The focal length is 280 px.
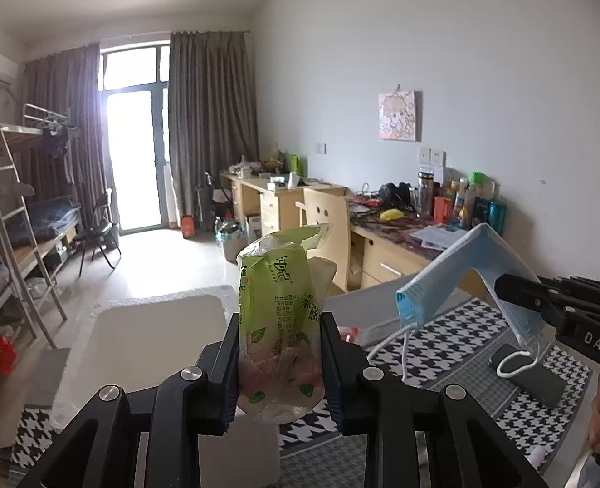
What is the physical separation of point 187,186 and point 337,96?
2.29 meters

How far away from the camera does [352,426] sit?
66 millimetres

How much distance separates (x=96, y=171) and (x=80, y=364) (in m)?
3.61

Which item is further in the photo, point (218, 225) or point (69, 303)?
point (218, 225)

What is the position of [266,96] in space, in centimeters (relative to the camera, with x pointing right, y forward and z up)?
(-38.3, 309.3, 182.1)

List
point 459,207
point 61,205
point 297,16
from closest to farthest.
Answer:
point 459,207
point 297,16
point 61,205

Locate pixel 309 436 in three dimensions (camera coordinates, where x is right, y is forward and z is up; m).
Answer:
(0.016, 0.278, -0.231)

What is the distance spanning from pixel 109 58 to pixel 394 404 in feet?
14.13

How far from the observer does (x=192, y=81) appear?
2982mm

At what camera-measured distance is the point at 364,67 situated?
1.58m

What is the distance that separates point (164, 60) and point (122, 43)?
0.69 m

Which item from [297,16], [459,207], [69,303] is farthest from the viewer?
[297,16]

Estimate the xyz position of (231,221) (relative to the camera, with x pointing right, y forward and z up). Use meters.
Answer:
(-0.673, 2.715, 0.226)

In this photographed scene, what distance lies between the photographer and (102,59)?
239.2 cm

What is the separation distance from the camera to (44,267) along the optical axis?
4.354 ft

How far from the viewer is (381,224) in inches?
44.01

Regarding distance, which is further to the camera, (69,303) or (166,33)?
(166,33)

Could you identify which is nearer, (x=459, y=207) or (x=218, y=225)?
(x=459, y=207)

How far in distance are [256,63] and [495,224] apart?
3.54 metres

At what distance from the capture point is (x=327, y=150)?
2205 mm

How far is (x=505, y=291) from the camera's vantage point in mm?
159

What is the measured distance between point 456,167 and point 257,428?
4.628 ft

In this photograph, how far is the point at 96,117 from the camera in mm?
2528
